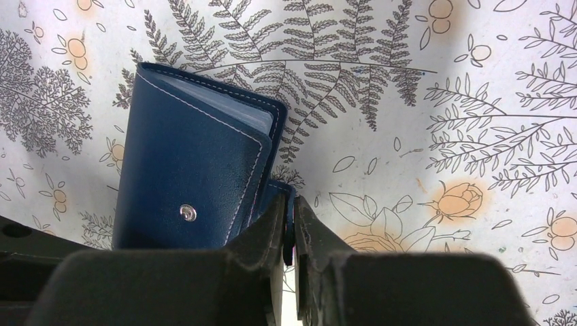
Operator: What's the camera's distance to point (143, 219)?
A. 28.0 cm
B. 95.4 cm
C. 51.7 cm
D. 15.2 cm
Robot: D
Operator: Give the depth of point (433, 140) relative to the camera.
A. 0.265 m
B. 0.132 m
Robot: B
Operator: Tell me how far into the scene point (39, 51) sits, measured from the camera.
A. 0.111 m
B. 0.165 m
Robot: B
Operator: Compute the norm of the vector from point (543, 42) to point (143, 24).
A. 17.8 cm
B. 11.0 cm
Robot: A
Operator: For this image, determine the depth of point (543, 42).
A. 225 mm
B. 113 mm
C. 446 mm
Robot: B
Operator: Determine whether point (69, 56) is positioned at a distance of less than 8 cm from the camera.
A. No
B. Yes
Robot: A
